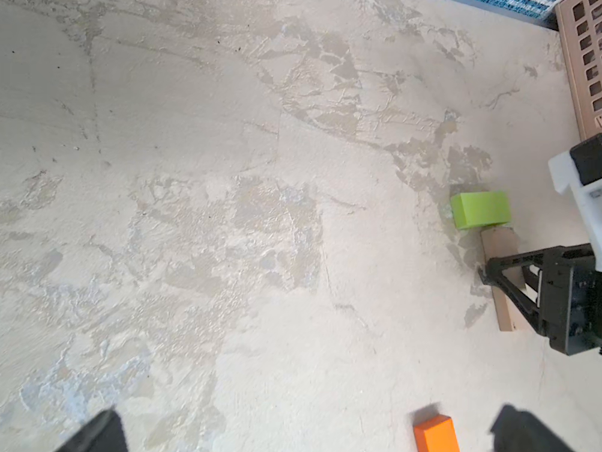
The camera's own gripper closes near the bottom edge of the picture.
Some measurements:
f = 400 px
Operator: Lateral offset, tool tip to the short lime green block located at (480,208)? Measure in inches. Round it. Tell me briefly.
Robot: About 6 in right, I think.
Operator: Depth to the short lime green block located at (480,208), please. Measure in inches. Round it. Tell me briefly.
Robot: Approximately 15 in.
